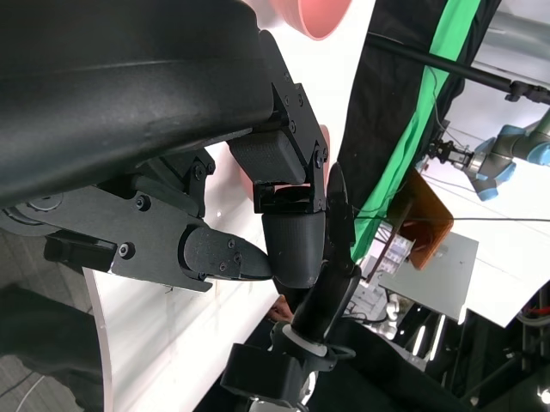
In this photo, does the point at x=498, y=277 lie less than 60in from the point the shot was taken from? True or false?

False

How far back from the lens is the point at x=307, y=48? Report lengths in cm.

39.9cm

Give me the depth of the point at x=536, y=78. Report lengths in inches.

64.1in

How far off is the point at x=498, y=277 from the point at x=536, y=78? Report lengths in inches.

49.0in

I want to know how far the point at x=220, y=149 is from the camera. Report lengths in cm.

33.7cm

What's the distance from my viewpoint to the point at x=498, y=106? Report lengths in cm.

175.8cm

